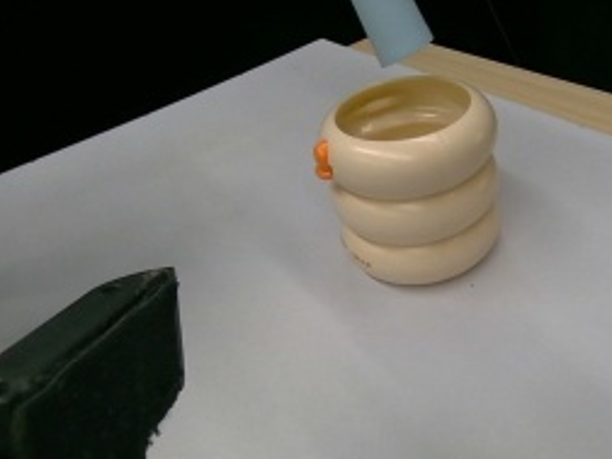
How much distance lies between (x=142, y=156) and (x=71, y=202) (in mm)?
81

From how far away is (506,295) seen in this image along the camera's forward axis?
29.5 cm

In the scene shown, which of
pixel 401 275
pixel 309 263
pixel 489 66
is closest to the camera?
pixel 401 275

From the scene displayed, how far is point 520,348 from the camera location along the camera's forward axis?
0.869 ft

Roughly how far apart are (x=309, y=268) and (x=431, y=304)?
0.092 metres

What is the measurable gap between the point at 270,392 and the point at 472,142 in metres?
0.172

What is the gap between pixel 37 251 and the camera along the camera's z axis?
0.465 m

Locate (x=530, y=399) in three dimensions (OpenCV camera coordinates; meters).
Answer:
(0.109, 0.083, 0.242)

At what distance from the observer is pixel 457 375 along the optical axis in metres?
0.264

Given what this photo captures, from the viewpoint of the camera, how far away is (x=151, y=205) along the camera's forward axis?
47.9 centimetres

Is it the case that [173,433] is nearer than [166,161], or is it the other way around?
[173,433]

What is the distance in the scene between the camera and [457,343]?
0.279 metres

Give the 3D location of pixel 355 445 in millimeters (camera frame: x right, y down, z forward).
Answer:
(24, 105, 251)

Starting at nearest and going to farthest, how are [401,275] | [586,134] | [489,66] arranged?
[401,275] < [586,134] < [489,66]

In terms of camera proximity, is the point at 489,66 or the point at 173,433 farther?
the point at 489,66

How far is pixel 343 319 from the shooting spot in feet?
1.037

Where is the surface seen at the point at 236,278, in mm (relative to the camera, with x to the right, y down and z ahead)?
(-46, 34, 374)

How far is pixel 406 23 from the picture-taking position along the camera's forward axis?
22.9cm

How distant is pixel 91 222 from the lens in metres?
0.482

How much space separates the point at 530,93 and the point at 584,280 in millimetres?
289

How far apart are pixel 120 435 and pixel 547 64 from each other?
1.591m

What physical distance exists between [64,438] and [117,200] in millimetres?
459

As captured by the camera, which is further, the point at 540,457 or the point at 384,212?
the point at 384,212
